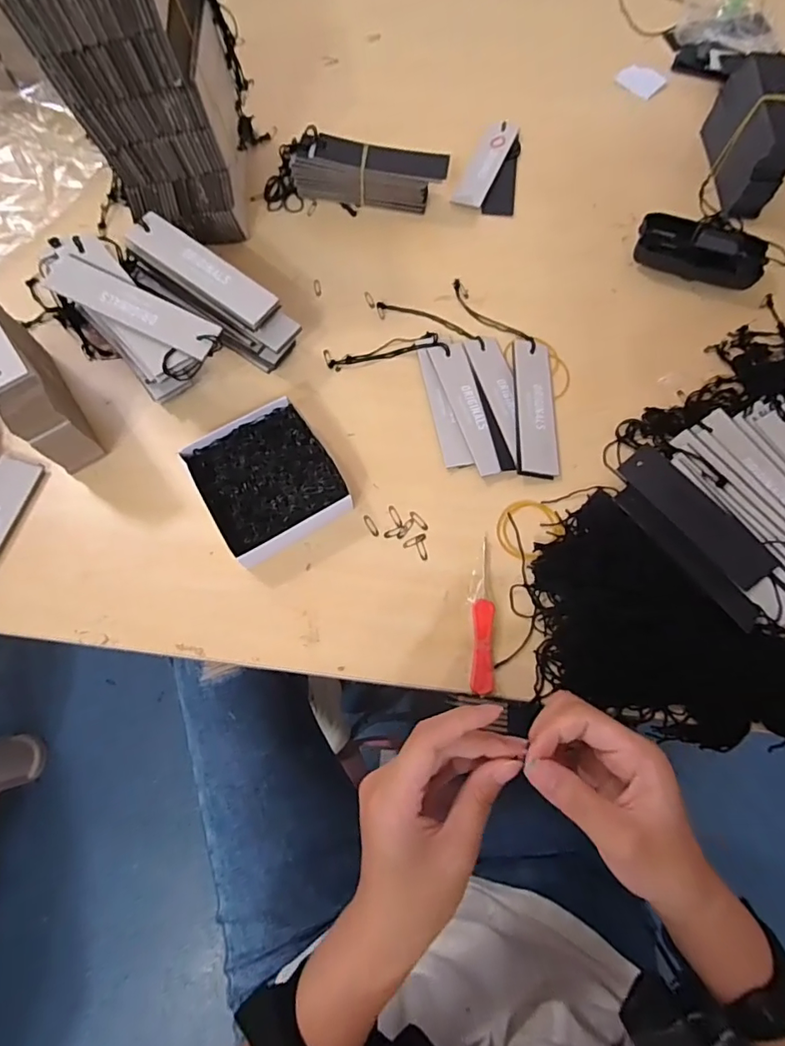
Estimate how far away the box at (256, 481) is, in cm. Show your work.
Edges: (229, 423), (295, 542)
True span parallel to the image plane ≈ 10.7 cm
Apparent span = √((295 − 229)² + (542 − 423)²) = 136 px
Focal length ≈ 510 px
Distance = focal length × true span ÷ apparent span = 510 × 10.7 ÷ 136 = 40.1 cm
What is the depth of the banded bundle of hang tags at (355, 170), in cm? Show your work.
Edges: (279, 168), (447, 177)
True span parallel to the image plane ≈ 16.2 cm
Apparent span = √((447 − 279)² + (177 − 168)²) = 168 px
Distance = focal length × true span ÷ apparent span = 510 × 16.2 ÷ 168 = 49.2 cm
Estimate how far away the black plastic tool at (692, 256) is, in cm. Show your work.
Edges: (638, 235), (767, 262)
True span parallel to the image plane ≈ 12.0 cm
Apparent span = √((767 − 638)² + (262 − 235)²) = 132 px
Distance = focal length × true span ÷ apparent span = 510 × 12.0 ÷ 132 = 46.4 cm
